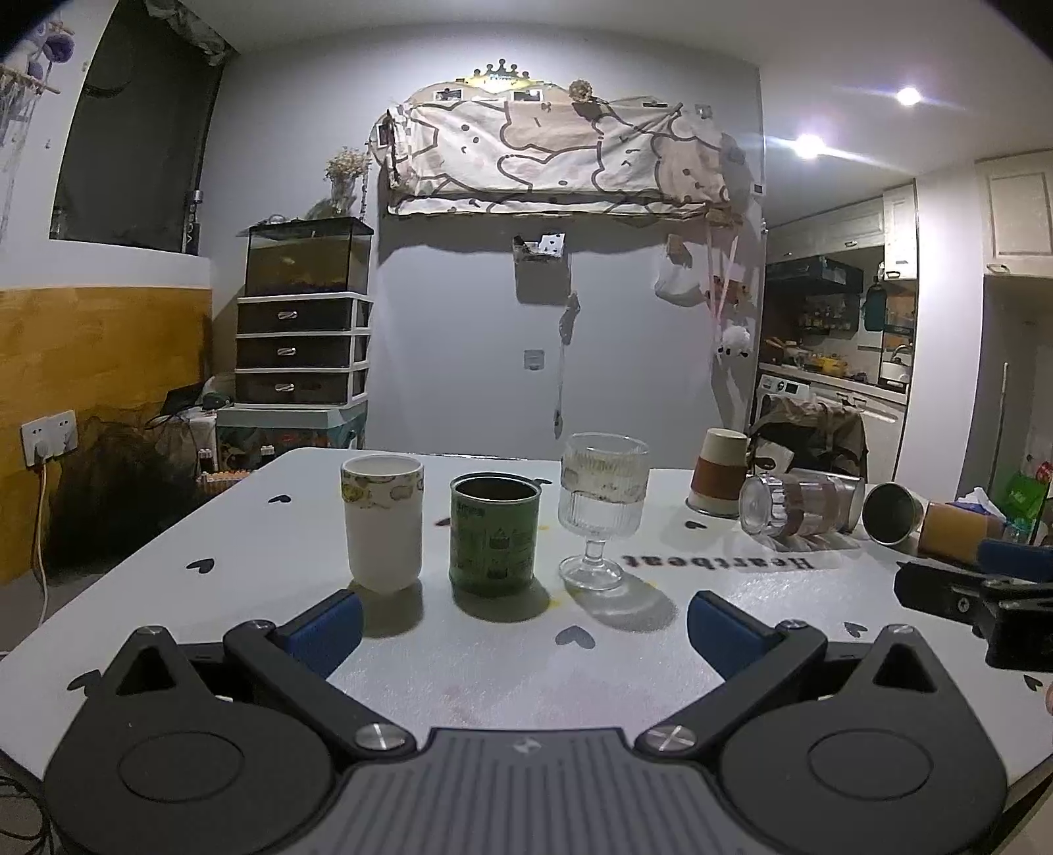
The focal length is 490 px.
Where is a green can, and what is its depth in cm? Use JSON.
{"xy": [491, 506], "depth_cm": 36.9}
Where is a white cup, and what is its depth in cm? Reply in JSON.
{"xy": [382, 488], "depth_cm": 34.1}
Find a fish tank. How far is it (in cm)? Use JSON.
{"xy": [297, 256], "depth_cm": 105.3}
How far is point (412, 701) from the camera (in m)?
0.265
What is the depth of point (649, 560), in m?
0.474
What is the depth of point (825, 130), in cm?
136.6
